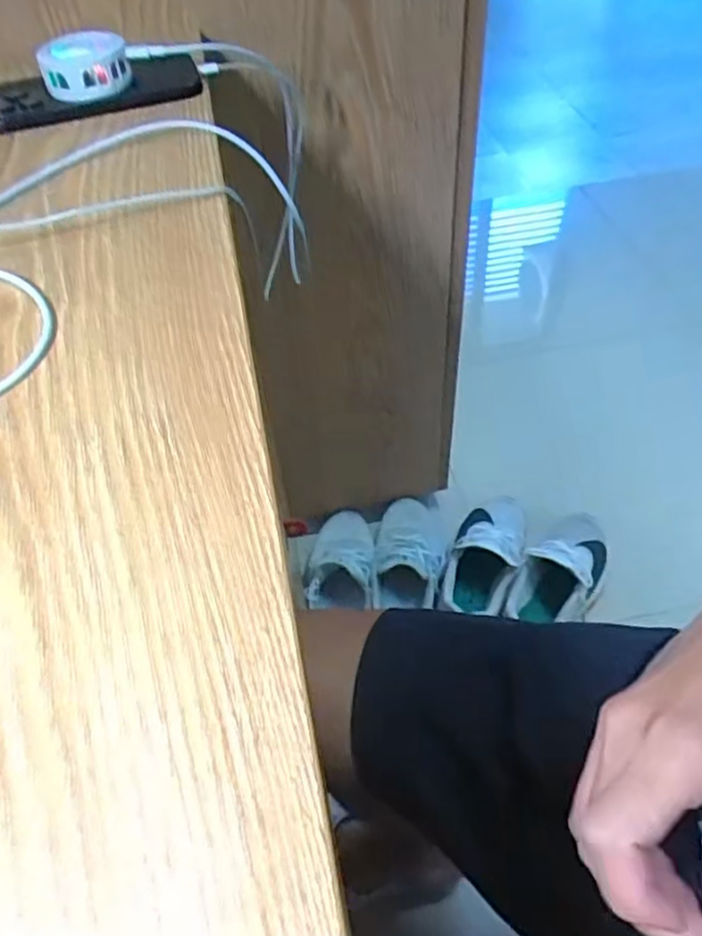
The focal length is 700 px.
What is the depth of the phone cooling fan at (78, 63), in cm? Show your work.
Opposite edges: (38, 67), (131, 67)
Physical size ≈ 6.4 cm
Size in pixels = 131 - 38 = 93 px
Depth = focal length * physical size / size in pixels = 700 * 6.4 / 93 = 48.2 cm
